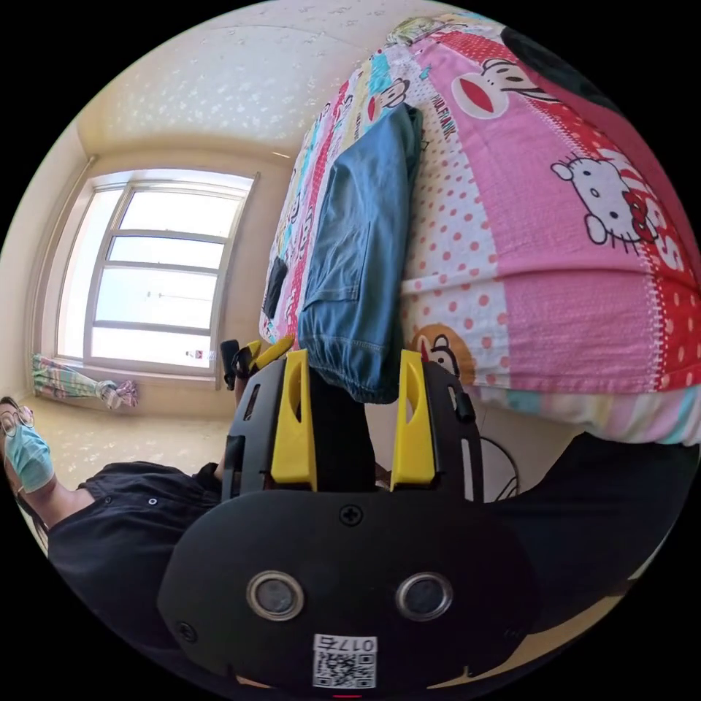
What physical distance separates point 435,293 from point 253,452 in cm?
16.3

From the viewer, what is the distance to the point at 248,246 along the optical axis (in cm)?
129.7

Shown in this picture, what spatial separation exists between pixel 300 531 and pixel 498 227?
0.622ft

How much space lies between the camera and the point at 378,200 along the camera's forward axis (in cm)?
19.1

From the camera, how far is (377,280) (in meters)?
0.193

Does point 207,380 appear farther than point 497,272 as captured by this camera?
Yes

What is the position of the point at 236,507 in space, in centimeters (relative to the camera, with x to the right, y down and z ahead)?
(-3.1, 4.2, 4.3)

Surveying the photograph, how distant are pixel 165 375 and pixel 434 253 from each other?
174.0 cm

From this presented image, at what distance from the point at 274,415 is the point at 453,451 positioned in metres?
0.070

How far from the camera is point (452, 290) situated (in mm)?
141

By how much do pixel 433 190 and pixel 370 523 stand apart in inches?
10.05

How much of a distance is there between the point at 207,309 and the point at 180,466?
1143mm

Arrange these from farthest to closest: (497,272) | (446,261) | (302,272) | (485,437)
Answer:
(485,437)
(302,272)
(446,261)
(497,272)

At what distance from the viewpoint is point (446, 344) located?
15.2 centimetres

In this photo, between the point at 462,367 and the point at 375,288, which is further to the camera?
the point at 375,288

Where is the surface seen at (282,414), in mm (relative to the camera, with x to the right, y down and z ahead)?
(-27, 23, 78)

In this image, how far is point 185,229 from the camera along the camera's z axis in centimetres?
117.0

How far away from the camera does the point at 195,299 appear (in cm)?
130.1

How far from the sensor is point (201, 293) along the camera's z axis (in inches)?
52.10

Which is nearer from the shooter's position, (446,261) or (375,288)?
(446,261)

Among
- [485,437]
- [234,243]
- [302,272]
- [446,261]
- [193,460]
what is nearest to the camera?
[446,261]

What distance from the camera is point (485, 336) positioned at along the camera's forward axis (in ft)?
0.401

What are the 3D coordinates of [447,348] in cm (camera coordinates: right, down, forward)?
(7.9, -0.7, 15.1)
